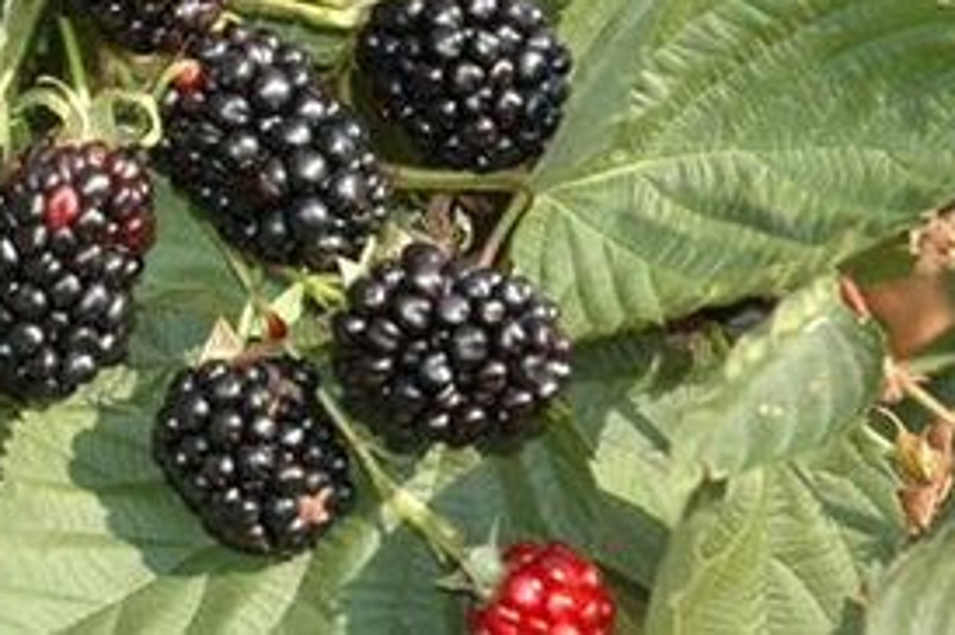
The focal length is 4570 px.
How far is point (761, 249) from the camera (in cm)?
47.4
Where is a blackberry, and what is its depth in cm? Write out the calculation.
Pixel: (57, 270)
Edges: (12, 392), (102, 144)
Size in pixels = √((102 - 12)² + (392 - 144)²) = 264 px
Real size ≈ 2.6 cm
Depth = focal length · real size / size in pixels = 4570 · 2.6 / 264 = 45.0 cm
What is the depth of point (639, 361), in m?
0.49
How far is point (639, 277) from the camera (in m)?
0.48
